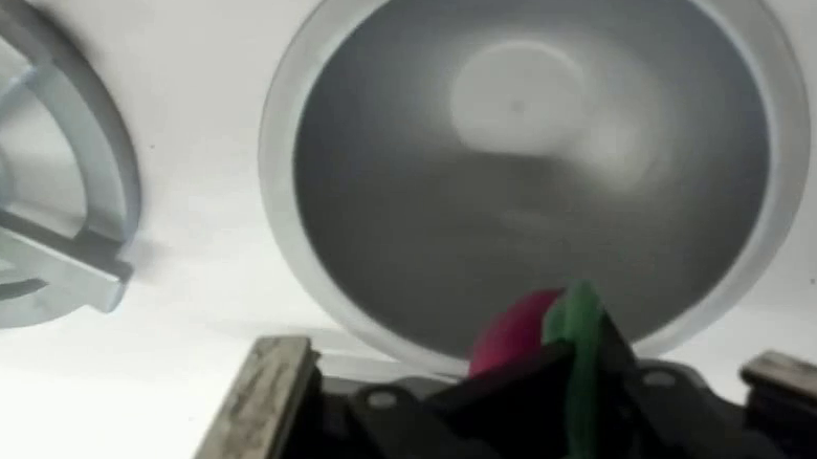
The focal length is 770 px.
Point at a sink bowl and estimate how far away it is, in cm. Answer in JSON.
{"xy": [534, 218], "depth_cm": 25.2}
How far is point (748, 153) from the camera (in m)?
0.213
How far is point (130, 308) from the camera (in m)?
0.274
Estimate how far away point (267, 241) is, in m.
0.254
